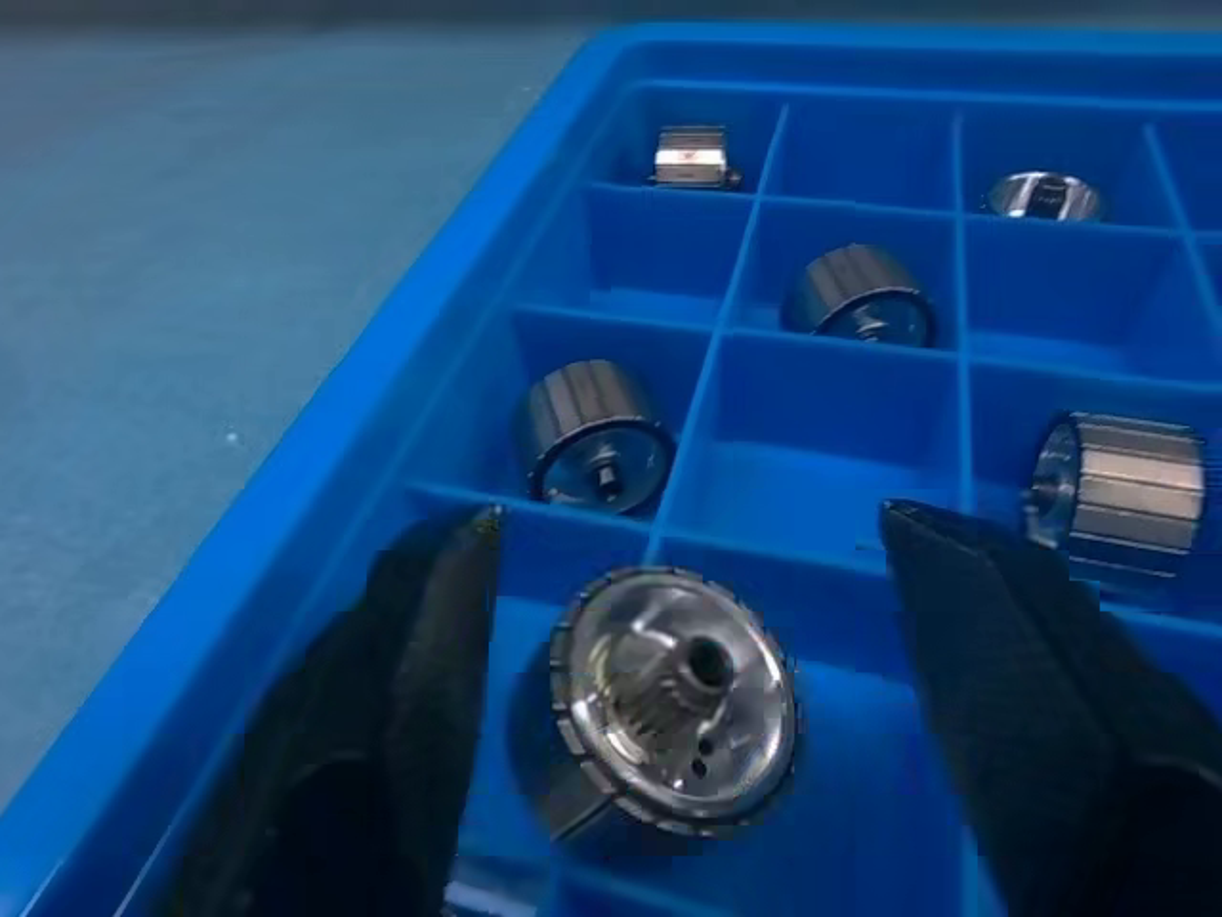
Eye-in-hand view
### Does the metal roller have a width larger than 10 centimetres? True or false?
false

### Depth to the metal roller, please. Measure in centimeters.
~11.2 centimetres

